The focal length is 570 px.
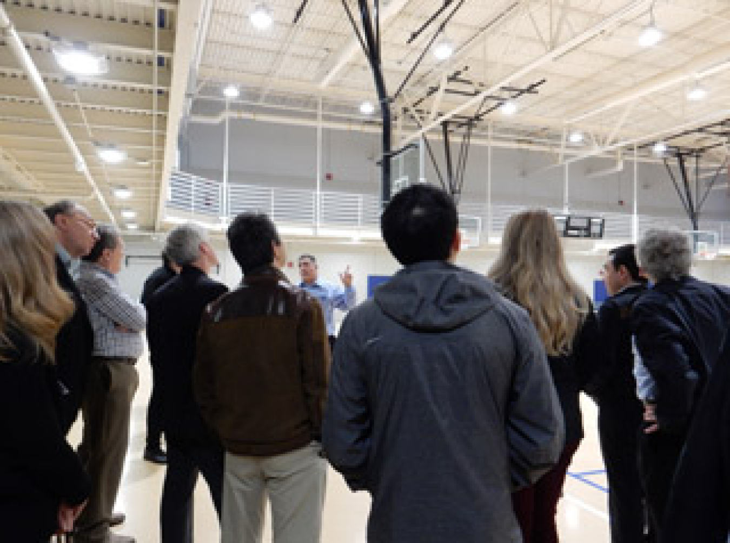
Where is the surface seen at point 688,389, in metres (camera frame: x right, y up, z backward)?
(1.23, -0.45, -2.18)

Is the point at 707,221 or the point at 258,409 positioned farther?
the point at 707,221

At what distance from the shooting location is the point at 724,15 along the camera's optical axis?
1127 centimetres

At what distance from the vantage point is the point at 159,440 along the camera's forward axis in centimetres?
493

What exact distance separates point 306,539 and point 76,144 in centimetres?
711

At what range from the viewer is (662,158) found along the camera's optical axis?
20250 mm

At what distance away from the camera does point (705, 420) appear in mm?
946

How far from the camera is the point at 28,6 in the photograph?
4.36 metres

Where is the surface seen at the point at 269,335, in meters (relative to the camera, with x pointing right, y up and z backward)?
(-0.36, -0.24, -2.12)

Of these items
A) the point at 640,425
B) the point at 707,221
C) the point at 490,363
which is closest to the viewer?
the point at 490,363

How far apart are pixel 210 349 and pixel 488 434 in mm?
1228

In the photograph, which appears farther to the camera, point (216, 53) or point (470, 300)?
point (216, 53)

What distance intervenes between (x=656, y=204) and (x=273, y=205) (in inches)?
609

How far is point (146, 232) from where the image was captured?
55.3 ft

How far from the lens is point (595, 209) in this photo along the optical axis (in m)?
21.8

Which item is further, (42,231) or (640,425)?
(640,425)

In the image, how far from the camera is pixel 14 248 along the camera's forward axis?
157 cm

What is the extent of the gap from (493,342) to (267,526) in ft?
8.97

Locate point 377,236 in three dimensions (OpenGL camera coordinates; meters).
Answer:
(0.37, 1.06, -17.41)

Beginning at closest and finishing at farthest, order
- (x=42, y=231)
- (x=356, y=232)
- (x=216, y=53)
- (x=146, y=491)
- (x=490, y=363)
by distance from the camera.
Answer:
(x=490, y=363)
(x=42, y=231)
(x=146, y=491)
(x=216, y=53)
(x=356, y=232)

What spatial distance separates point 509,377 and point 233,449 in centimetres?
122

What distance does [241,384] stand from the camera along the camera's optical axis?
2145 mm

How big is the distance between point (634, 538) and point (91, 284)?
2.90 metres
